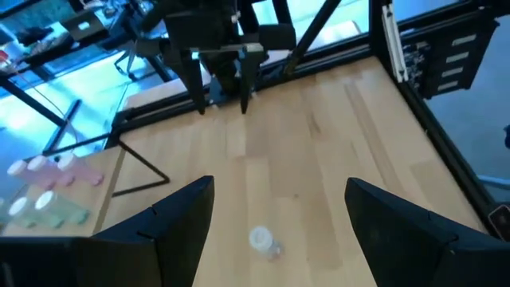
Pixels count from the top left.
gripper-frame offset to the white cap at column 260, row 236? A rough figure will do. Left: 0.01 m, down: 0.20 m, forward: 0.21 m
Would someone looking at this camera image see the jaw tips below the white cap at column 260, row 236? No
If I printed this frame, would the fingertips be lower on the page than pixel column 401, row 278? No
